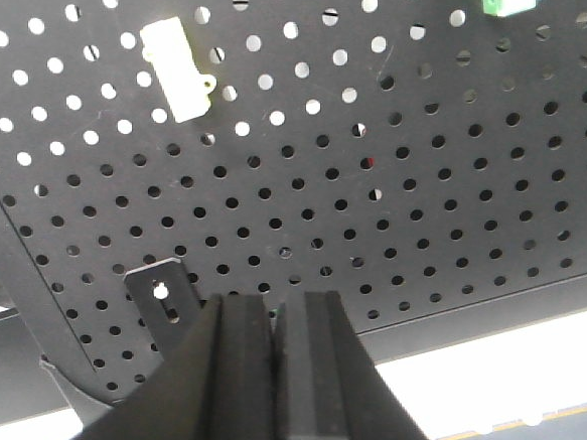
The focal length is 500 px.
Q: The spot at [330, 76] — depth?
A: 0.204m
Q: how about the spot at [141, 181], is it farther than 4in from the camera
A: yes
